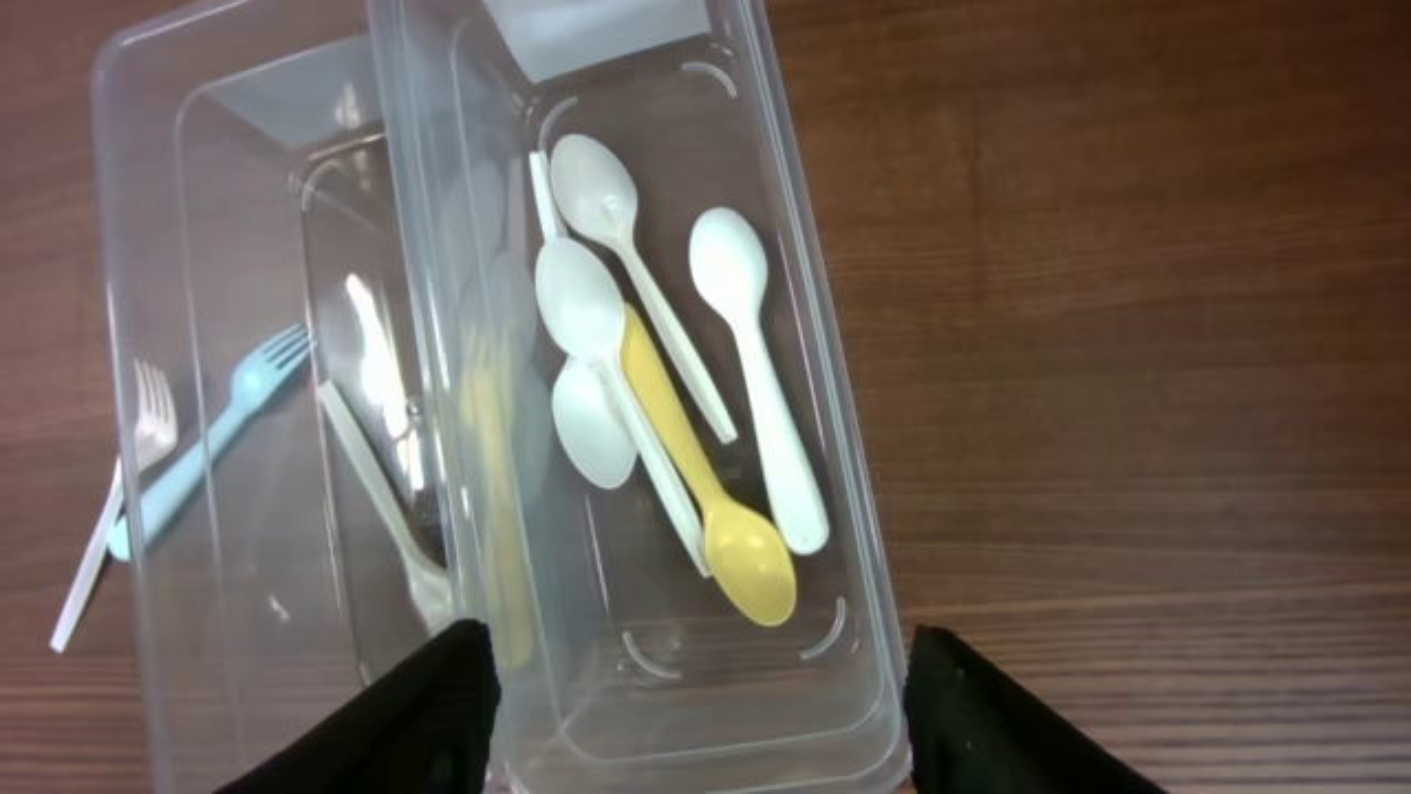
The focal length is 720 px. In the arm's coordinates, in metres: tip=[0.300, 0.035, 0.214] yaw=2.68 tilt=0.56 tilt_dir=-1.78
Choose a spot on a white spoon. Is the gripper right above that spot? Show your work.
White spoon: pixel (728, 252)
Where the gripper would land: (778, 531)
Gap right in the picture ≈ -0.020 m
Gap up in the picture ≈ 0.119 m
Picture right, in the arm's axes = (cos(yaw), sin(yaw)) = (cos(2.68), sin(2.68)) = (-0.895, 0.445)
Picture up, in the arm's axes = (-sin(yaw), cos(yaw)) = (-0.445, -0.895)
Move = gap right × picture right + gap up × picture up = -0.020 × (-0.895, 0.445) + 0.119 × (-0.445, -0.895) = (-0.035, -0.115) m
New position = tip + move = (0.300, 0.035) + (-0.035, -0.115) = (0.265, -0.080) m
Length of the move = √((-0.035)² + (-0.115)²) = 0.120 m
Lined up (within 0.02 m)? 0.120 ≥ 0.02, so no
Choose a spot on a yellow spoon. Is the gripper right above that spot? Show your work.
Yellow spoon: pixel (746, 554)
Where the gripper would land: (778, 531)
Gap right in the picture ≈ -0.013 m
Gap up in the picture ≈ -0.010 m
Picture right, in the arm's axes = (cos(yaw), sin(yaw)) = (cos(2.68), sin(2.68)) = (-0.895, 0.445)
Picture up, in the arm's axes = (-sin(yaw), cos(yaw)) = (-0.445, -0.895)
Move = gap right × picture right + gap up × picture up = -0.013 × (-0.895, 0.445) + (-0.010) × (-0.445, -0.895) = (0.016, 0.003) m
New position = tip + move = (0.300, 0.035) + (0.016, 0.003) = (0.316, 0.038) m
Length of the move = √(0.016² + 0.003²) = 0.016 m
Lined up (within 0.02 m)? 0.016 < 0.02, so yes
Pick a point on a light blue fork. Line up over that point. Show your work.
Light blue fork: pixel (272, 365)
Where the gripper would land: (778, 531)
Gap right in the picture ≈ -0.262 m
Gap up in the picture ≈ 0.077 m
Picture right, in the arm's axes = (cos(yaw), sin(yaw)) = (cos(2.68), sin(2.68)) = (-0.895, 0.445)
Picture up, in the arm's axes = (-sin(yaw), cos(yaw)) = (-0.445, -0.895)
Move = gap right × picture right + gap up × picture up = -0.262 × (-0.895, 0.445) + 0.077 × (-0.445, -0.895) = (0.200, -0.186) m
New position = tip + move = (0.300, 0.035) + (0.200, -0.186) = (0.500, -0.151) m
Length of the move = √(0.200² + (-0.186)²) = 0.273 m
Lined up to begin with (within 0.02 m)? 0.273 ≥ 0.02, so no
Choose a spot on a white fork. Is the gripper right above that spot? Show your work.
White fork: pixel (155, 437)
Where the gripper would land: (778, 531)
Gap right in the picture ≈ -0.330 m
Gap up in the picture ≈ 0.039 m
Picture right, in the arm's axes = (cos(yaw), sin(yaw)) = (cos(2.68), sin(2.68)) = (-0.895, 0.445)
Picture up, in the arm's axes = (-sin(yaw), cos(yaw)) = (-0.445, -0.895)
Move = gap right × picture right + gap up × picture up = -0.330 × (-0.895, 0.445) + 0.039 × (-0.445, -0.895) = (0.278, -0.182) m
New position = tip + move = (0.300, 0.035) + (0.278, -0.182) = (0.578, -0.147) m
Length of the move = √(0.278² + (-0.182)²) = 0.332 m
Lined up (within 0.02 m)? 0.332 ≥ 0.02, so no
